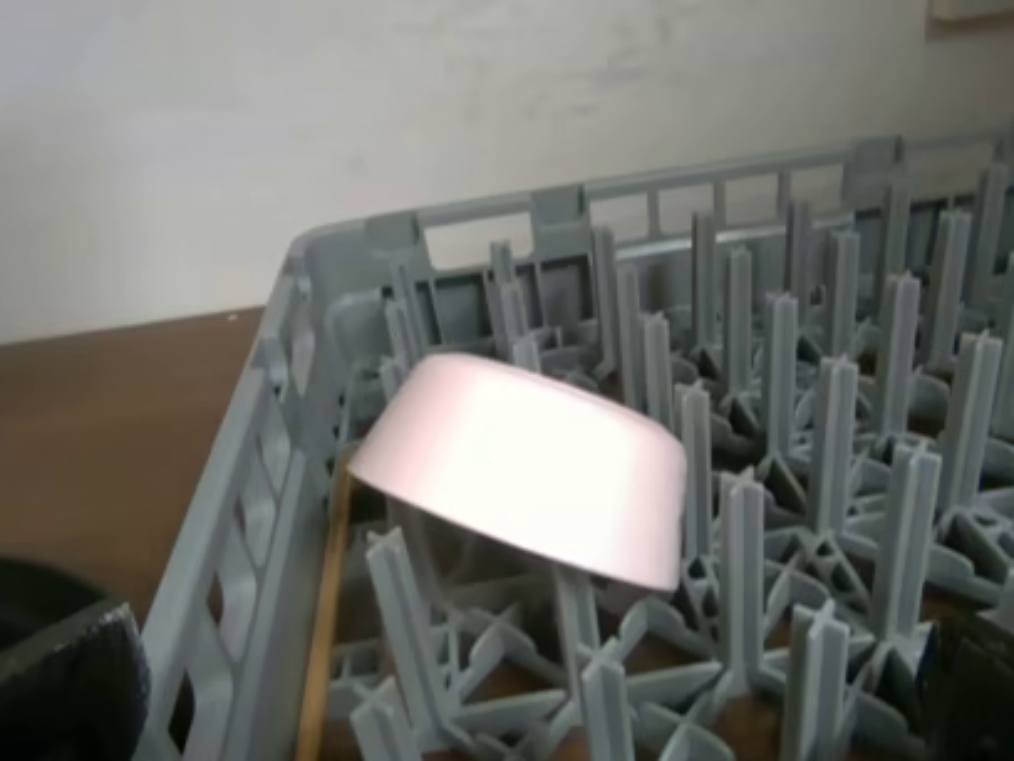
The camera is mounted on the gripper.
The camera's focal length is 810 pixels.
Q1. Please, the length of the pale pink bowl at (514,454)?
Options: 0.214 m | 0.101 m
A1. 0.101 m

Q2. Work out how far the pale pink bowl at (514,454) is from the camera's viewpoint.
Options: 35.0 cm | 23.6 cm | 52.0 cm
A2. 23.6 cm

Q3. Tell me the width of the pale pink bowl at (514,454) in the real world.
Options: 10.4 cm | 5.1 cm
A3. 5.1 cm

